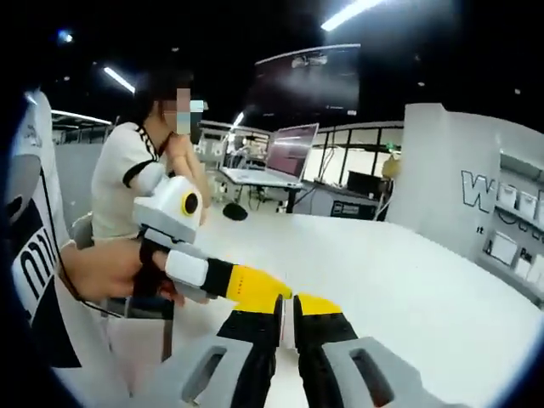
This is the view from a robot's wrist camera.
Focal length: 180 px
what is distance of the surface at (369, 144) to the camera
Use millimetres. A rough figure will do. Number only. 3690
what is distance of the surface at (287, 224) to the camera
Use millimetres. A rough figure will do. Number only. 607
what is distance of the surface at (252, 101) to the camera
Use millimetres. A rough figure will do. Number only. 790
what is distance of the surface at (189, 149) to the camera
Use millimetres. A rough figure will do. Number only. 512
